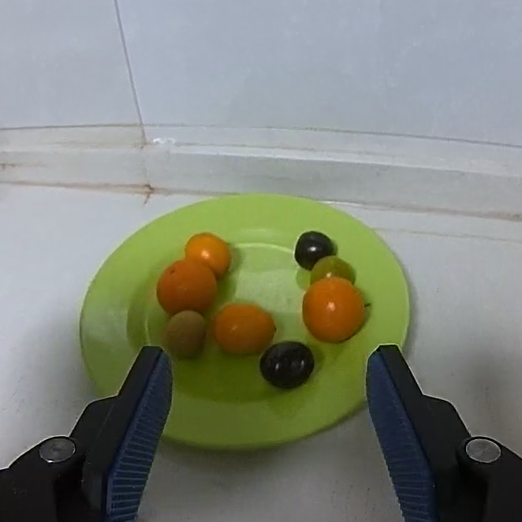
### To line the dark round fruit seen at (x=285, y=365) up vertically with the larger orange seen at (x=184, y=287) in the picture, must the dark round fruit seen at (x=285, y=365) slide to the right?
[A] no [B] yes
A

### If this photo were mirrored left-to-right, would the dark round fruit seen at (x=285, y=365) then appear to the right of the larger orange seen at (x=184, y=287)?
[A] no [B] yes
A

